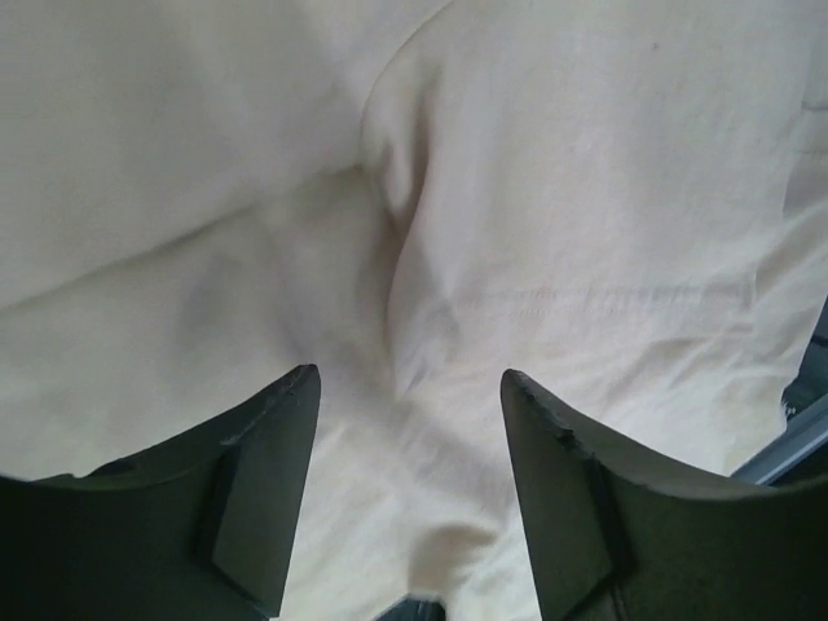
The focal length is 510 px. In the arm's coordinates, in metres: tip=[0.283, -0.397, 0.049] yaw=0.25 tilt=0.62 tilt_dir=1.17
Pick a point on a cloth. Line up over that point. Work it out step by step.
Cloth: pixel (421, 197)
Going straight down, the gripper lands at: (380, 346)
Error right in the picture ≈ 0.013 m
Error up in the picture ≈ 0.049 m
Picture right, in the arm's axes = (cos(yaw), sin(yaw)) = (cos(0.25), sin(0.25)) = (0.969, 0.247)
Picture up, in the arm's axes = (-sin(yaw), cos(yaw)) = (-0.247, 0.969)
Move = error right × picture right + error up × picture up = 0.013 × (0.969, 0.247) + 0.049 × (-0.247, 0.969) = (0.000, 0.051) m
New position = tip + move = (0.283, -0.397) + (0.000, 0.051) = (0.283, -0.346) m
Distance to move = √(0.000² + 0.051²) = 0.051 m
Lined up before moving (within 0.02 m)? 0.051 ≥ 0.02, so no
